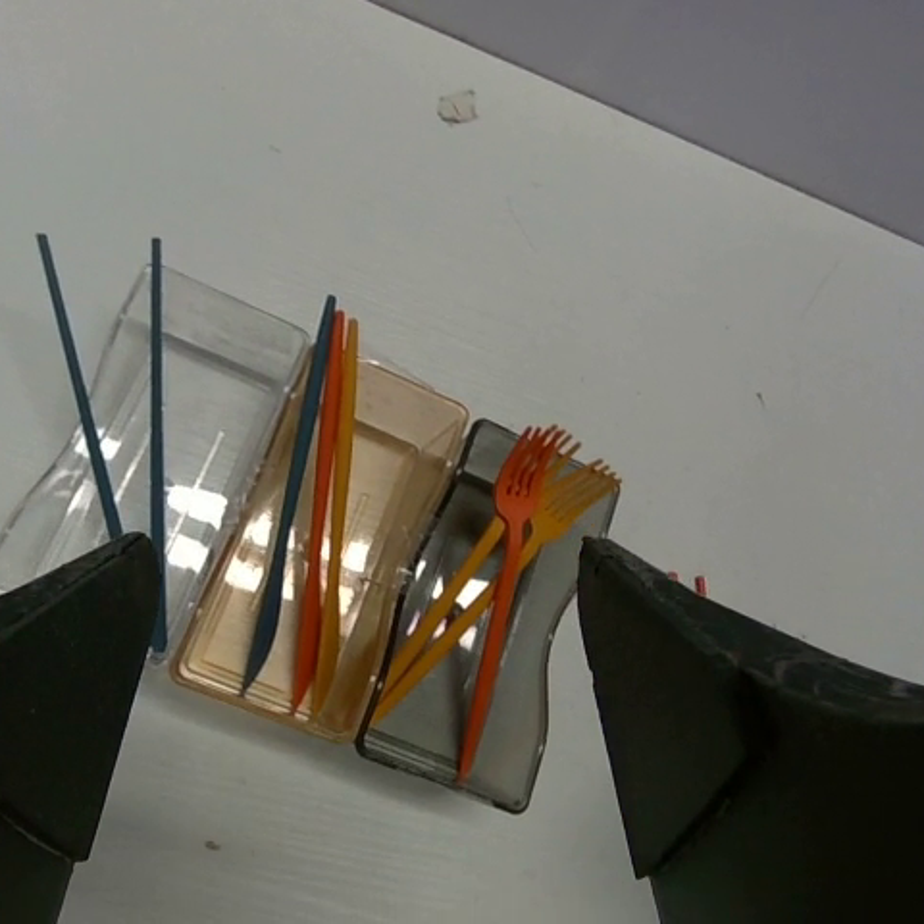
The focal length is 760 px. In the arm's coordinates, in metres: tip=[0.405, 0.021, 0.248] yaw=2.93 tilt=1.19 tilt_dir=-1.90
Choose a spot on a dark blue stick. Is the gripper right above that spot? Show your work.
Dark blue stick: at (272, 597)
Going straight down, the gripper lands at: (248, 635)
Error right in the picture ≈ 0.009 m
Error up in the picture ≈ 0.017 m
Picture right, in the arm's axes = (cos(yaw), sin(yaw)) = (cos(2.93), sin(2.93)) = (-0.978, 0.210)
Picture up, in the arm's axes = (-sin(yaw), cos(yaw)) = (-0.210, -0.978)
Move = error right × picture right + error up × picture up = 0.009 × (-0.978, 0.210) + 0.017 × (-0.210, -0.978) = (-0.012, -0.015) m
Target = tip + move = (0.405, 0.021) + (-0.012, -0.015) = (0.393, 0.006) m
Length of the move = √((-0.012)² + (-0.015)²) = 0.019 m
Lined up (within 0.02 m)? 0.019 < 0.02, so yes
